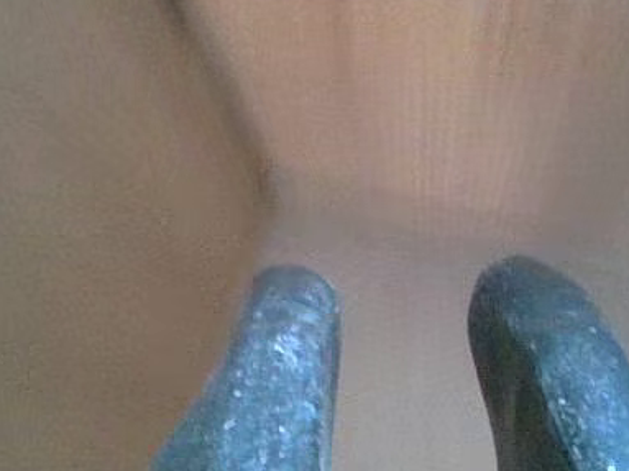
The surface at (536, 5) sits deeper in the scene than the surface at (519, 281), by 28.9 cm.
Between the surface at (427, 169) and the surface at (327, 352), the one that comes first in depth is the surface at (327, 352).
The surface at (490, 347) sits 8.8 cm from the camera.
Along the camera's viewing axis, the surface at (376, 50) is 46.5 cm out.
